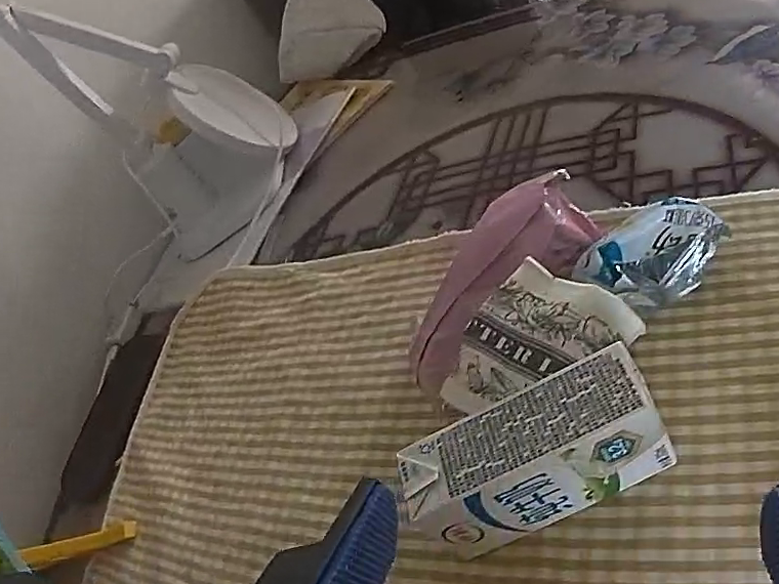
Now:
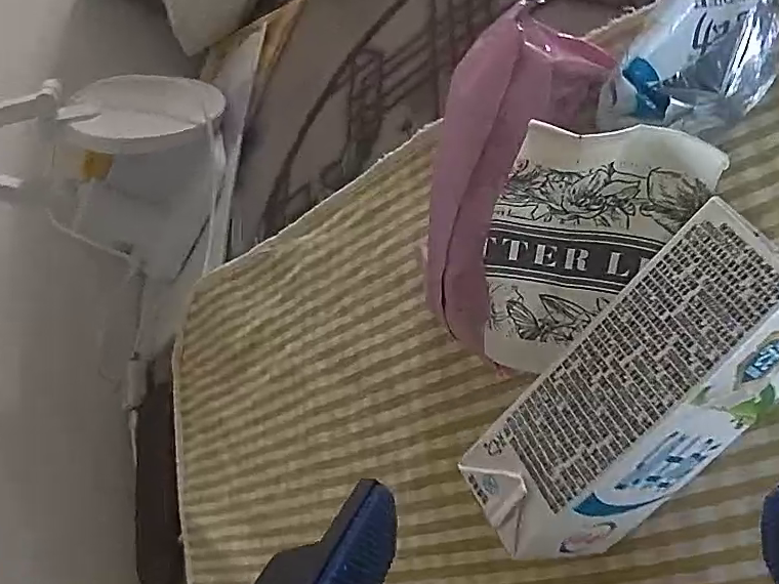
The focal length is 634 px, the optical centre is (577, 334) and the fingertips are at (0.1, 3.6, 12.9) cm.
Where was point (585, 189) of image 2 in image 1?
[545, 313]
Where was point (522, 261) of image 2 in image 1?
[487, 343]
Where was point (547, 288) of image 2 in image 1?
[497, 365]
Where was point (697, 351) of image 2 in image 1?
[574, 426]
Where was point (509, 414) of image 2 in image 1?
[444, 431]
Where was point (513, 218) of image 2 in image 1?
[492, 314]
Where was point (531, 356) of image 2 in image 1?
[471, 403]
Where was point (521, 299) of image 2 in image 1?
[478, 365]
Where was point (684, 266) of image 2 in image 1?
[585, 376]
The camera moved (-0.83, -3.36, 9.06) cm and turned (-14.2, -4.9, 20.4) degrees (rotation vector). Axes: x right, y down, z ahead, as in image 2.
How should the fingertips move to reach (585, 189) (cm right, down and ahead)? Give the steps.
Match in image 1: (545, 313)
Lens distortion: too large to triangulate
Estimated depth ≈ 18.3 cm
Right of the camera = (x − centre x) × depth ÷ focal length = (585 − 577) × 18.3 ÷ 634 = 0.2 cm
Down from the camera = (y − centre y) × depth ÷ focal length = (189 − 334) × 18.3 ÷ 634 = -4.2 cm
From the fingertips = (right, down, depth) − fingertips = (0.2, -4.2, 18.3) − (0.1, 3.6, 12.9) = (0.1, -7.8, 5.4) cm
Between the fingers? no
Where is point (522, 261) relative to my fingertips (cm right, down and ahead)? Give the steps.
Match in image 1: (487, 343)
Lens distortion: small
Without the rotation = (487, 343) rotated by (14.2, 4.9, -20.4) degrees = (520, 209)
Disparity in y = 209 − 261 = -52 px
Pixels from centre = 209 − 334 = -125 px
Depth = (focal length × move down − pixels from centre × move ahead) ÷ disparity = (634 × (-3.36) − (-125) × 9.06) ÷ (-52) = (-2130.24 − (-1132.5)) ÷ (-52) = -997.74 ÷ (-52) = 19.2 cm
Right of the camera = (x − centre x) × depth ÷ focal length = (522 − 577) × 19.2 ÷ 634 = -1.7 cm
Down from the camera = (y − centre y) × depth ÷ focal length = (261 − 334) × 19.2 ÷ 634 = -2.2 cm
From the fingertips = (right, down, depth) − fingertips = (-1.7, -2.2, 19.2) − (0.1, 3.6, 12.9) = (-1.8, -5.8, 6.3) cm
Between the fingers? no
